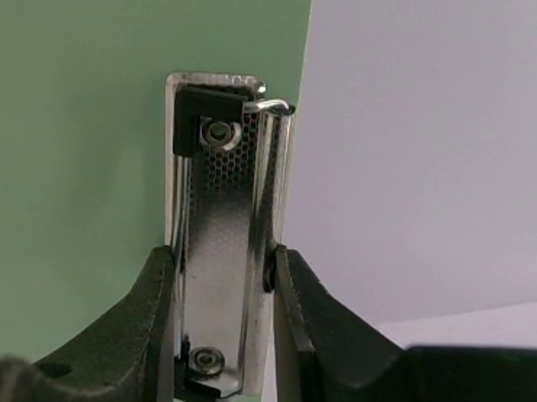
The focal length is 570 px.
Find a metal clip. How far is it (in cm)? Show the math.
Position in the image: (230, 135)
Edges: (168, 240), (280, 241)
Apparent span = √((280 - 168)² + (241 - 240)²) = 112 px
Actual span ≈ 2.8 cm
Distance from the camera = focal length · actual span / apparent span = 570 · 2.8 / 112 = 14.2 cm
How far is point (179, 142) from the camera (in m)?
0.132
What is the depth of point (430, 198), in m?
0.548
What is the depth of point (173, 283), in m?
0.115
